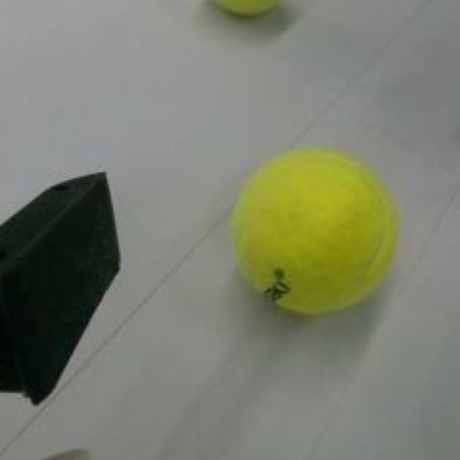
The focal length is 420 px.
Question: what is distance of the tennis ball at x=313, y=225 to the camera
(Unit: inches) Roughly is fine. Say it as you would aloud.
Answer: Six inches.

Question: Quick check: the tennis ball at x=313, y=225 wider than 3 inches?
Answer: No.

